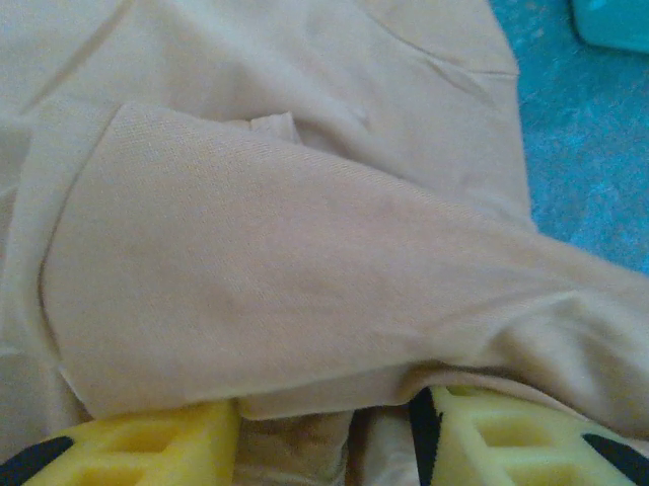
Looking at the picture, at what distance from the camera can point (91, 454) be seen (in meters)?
0.063

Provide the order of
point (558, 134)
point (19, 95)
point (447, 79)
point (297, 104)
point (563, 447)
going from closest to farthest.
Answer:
point (563, 447), point (19, 95), point (297, 104), point (447, 79), point (558, 134)

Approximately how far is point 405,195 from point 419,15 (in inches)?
6.25

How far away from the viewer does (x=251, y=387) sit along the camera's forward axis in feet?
0.260

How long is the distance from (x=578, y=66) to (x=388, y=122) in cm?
21.0

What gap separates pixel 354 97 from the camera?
17.2cm

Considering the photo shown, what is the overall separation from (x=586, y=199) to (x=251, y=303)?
298 millimetres

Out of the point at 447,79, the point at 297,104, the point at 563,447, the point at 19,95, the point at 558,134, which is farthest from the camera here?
the point at 558,134

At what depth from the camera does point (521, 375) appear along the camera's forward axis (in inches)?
3.19

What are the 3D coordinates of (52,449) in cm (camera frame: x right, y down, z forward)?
(-4.4, 3.4, 6.5)

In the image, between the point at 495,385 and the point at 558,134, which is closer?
the point at 495,385

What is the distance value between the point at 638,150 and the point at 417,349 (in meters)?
0.385

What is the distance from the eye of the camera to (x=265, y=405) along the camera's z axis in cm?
8.8

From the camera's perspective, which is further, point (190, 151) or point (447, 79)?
point (447, 79)

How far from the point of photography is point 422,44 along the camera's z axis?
20.0 centimetres

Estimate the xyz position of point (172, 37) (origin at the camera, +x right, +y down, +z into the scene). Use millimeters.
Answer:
(-49, -69, 132)

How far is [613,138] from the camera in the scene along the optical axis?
0.318 meters

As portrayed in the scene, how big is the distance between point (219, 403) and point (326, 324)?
0.028 metres

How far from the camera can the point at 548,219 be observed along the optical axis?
25.6 centimetres

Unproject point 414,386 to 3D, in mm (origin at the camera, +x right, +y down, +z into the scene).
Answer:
(20, 31, 85)

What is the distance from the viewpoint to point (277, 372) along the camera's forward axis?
7.9cm

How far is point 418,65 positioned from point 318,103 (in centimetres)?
6.9

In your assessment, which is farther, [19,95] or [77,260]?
[19,95]
